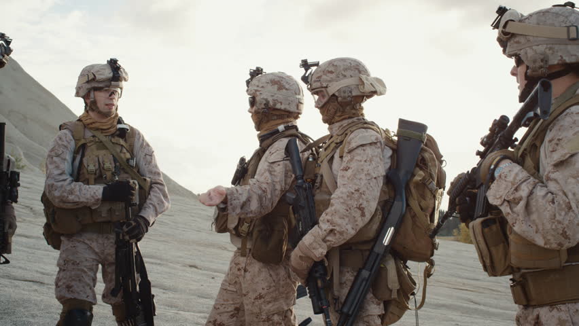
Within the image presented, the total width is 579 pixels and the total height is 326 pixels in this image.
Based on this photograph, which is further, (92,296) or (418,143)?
(92,296)

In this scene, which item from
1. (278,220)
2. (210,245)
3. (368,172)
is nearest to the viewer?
(368,172)

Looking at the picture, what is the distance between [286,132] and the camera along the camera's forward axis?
14.6 feet

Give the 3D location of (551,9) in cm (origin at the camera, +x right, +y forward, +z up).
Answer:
(132, 298, 77)

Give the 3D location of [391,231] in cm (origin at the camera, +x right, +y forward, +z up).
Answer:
(60, 346, -40)

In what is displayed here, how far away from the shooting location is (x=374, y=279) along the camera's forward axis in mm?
3475

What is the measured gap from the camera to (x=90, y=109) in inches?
198

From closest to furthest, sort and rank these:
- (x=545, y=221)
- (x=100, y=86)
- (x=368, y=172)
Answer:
(x=545, y=221)
(x=368, y=172)
(x=100, y=86)

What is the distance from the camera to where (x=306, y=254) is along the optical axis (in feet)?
11.3

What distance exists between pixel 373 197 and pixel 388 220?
0.20 metres

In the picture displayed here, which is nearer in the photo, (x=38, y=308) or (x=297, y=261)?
(x=297, y=261)

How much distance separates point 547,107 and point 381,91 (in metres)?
1.34

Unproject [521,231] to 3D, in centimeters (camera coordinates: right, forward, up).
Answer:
(105, 266, -31)

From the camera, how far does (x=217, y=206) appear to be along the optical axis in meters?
3.84

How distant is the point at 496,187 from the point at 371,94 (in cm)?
131

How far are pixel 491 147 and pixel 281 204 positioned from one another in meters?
1.59

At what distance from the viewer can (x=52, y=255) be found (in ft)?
30.3

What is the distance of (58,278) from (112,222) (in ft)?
1.91

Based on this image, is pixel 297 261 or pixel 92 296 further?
pixel 92 296

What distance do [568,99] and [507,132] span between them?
0.41 m

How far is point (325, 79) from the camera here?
3.89m

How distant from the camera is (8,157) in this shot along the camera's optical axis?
5195 millimetres

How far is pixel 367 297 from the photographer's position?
3.48 meters
